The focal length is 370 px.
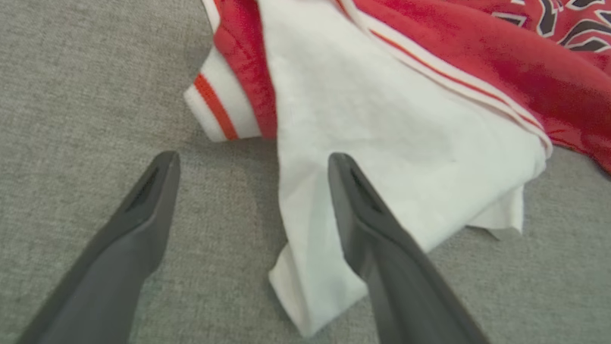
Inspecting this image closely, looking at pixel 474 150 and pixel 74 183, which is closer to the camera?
pixel 74 183

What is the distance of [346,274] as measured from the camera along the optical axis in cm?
11.3

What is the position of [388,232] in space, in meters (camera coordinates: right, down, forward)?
(0.017, 0.012, 0.081)

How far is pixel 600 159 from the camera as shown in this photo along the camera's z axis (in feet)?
0.704

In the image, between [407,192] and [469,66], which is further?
[469,66]

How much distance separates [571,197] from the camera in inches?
7.59

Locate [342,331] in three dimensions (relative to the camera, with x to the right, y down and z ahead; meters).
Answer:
(0.010, 0.047, 0.116)

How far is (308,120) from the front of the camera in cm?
10.6

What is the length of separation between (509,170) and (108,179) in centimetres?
13.6

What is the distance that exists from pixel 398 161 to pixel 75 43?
113mm

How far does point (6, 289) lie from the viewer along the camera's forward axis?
7.9 centimetres

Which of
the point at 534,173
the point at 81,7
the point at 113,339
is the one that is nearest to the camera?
the point at 113,339

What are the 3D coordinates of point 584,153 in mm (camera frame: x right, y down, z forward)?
(145, -10, 215)

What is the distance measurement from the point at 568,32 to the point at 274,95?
0.690 ft

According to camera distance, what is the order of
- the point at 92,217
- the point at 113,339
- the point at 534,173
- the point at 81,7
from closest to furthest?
the point at 113,339
the point at 92,217
the point at 81,7
the point at 534,173

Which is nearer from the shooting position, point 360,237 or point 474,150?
point 360,237

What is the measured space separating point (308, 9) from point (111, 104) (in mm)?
67

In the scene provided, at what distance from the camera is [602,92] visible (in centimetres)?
18.8

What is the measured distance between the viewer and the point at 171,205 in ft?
0.285

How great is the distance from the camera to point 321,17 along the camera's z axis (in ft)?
0.352

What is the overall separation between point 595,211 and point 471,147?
0.103m

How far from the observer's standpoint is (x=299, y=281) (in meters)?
0.107

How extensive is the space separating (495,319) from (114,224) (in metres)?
0.133
